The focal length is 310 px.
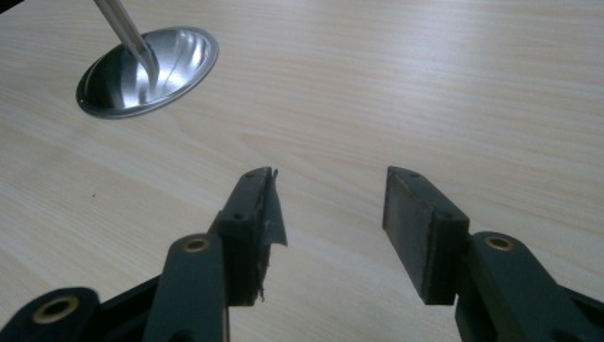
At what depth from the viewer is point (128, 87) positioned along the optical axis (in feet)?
0.953

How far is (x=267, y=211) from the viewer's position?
0.301 feet

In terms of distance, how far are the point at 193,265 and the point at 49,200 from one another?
0.819 feet

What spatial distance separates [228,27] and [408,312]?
333 millimetres

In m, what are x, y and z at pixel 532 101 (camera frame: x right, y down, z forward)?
(0.165, -0.049, 0.220)

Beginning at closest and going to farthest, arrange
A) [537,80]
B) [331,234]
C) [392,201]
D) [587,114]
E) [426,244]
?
[426,244], [392,201], [331,234], [587,114], [537,80]

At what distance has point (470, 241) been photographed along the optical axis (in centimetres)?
7.0

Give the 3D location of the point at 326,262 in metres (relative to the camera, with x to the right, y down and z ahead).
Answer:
(0.014, 0.052, 0.176)

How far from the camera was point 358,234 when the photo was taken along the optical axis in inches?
7.21

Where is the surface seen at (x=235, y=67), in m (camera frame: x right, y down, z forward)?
(-0.064, -0.100, 0.302)

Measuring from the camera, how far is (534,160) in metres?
0.193

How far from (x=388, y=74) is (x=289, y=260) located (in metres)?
0.175

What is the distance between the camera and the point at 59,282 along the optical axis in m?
0.195

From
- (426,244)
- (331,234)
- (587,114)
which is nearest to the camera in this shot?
(426,244)

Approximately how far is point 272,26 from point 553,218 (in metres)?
0.301

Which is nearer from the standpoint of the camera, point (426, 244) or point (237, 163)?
point (426, 244)

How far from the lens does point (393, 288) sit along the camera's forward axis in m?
0.162

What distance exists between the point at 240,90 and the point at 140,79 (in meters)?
0.099

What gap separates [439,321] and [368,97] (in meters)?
0.166

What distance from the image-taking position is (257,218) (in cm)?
7.8

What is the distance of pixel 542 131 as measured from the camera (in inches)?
8.06

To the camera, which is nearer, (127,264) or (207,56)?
(127,264)

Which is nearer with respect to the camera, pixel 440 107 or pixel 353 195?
pixel 353 195
